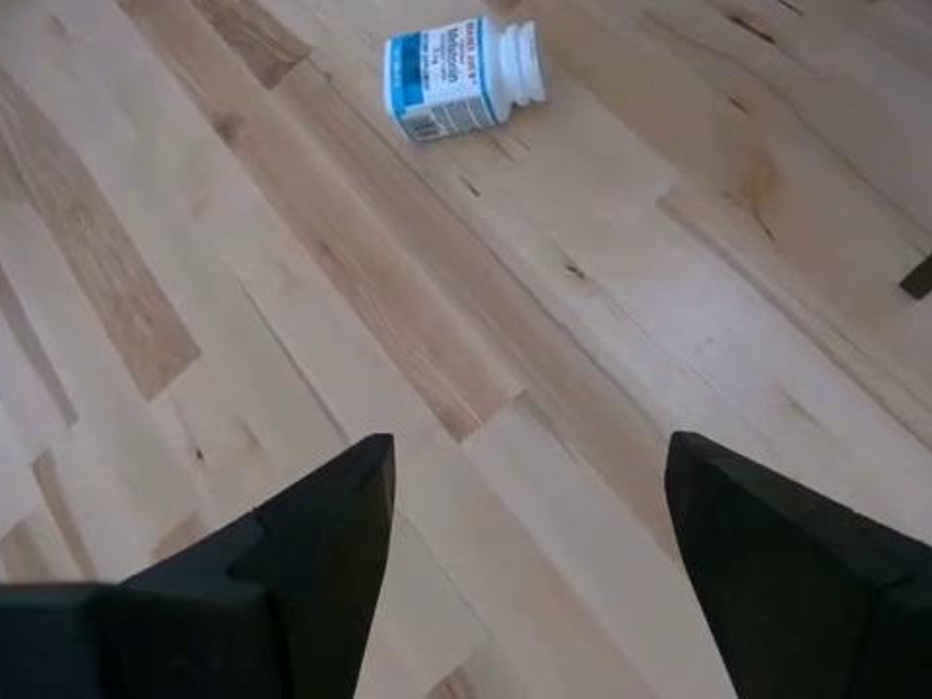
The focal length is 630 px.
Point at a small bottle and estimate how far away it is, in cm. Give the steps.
Location: (461, 66)
Opposite edges: (385, 94), (539, 60)
Size in pixels = sqrt((539 - 385)**2 + (94 - 60)**2) = 158 px
True size ~ 8.2 cm
Depth = focal length * true size / size in pixels = 630 * 8.2 / 158 = 32.7 cm
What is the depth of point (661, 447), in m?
0.293
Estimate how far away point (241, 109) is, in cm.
41.1
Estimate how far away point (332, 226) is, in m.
0.371
